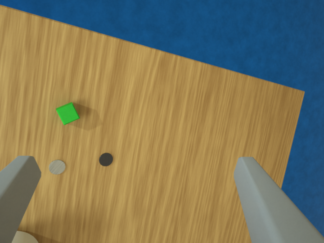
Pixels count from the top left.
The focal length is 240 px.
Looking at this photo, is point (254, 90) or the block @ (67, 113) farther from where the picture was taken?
point (254, 90)
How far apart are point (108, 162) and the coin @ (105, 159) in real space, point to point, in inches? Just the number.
0.2
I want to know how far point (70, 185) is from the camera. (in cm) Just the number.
34.3
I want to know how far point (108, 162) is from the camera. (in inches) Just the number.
14.1
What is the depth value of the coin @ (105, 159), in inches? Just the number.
14.1
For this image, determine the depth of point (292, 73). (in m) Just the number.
1.447
